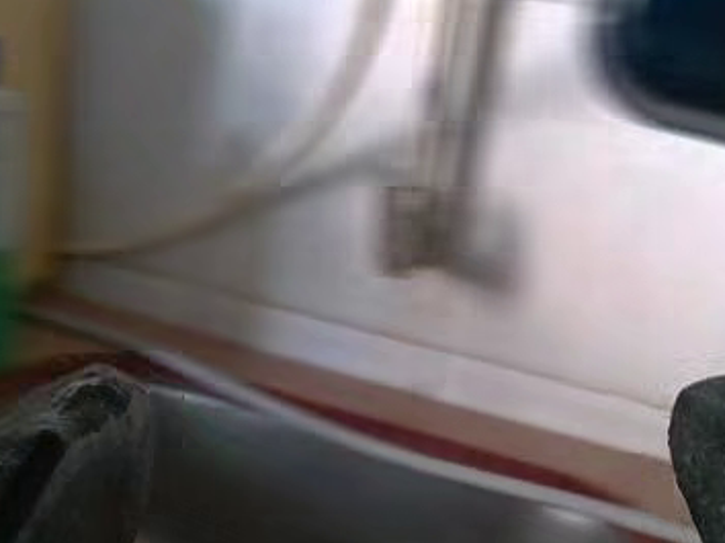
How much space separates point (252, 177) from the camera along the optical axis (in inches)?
23.72

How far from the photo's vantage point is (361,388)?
58.5cm

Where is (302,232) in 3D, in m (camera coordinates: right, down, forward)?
(-0.045, -0.027, 0.599)

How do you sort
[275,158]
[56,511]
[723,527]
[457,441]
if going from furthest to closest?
[275,158]
[457,441]
[723,527]
[56,511]

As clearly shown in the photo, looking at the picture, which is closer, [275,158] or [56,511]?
[56,511]

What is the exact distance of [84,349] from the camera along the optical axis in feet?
1.870

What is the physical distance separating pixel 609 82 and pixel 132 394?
48.4cm

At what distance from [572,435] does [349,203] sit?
224 mm

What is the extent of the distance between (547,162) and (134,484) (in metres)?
0.484

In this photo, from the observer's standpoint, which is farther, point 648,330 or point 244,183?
point 244,183

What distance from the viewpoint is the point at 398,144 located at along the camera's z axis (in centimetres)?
56.9

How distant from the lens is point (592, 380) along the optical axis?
0.555 m

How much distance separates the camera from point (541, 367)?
56.4cm

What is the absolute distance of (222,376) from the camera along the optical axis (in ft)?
1.814

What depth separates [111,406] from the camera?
0.086 metres

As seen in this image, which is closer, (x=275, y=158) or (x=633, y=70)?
(x=633, y=70)

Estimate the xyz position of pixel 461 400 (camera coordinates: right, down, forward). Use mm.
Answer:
(70, 93, 582)

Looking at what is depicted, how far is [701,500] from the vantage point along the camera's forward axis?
0.095 meters

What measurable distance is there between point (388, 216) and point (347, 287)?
0.104 m

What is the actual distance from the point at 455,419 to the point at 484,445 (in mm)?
40

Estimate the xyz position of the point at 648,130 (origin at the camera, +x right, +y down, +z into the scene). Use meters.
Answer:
(0.177, -0.087, 0.521)

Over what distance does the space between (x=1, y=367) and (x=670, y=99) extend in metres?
0.437

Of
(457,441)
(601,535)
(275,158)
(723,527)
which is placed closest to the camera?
(723,527)
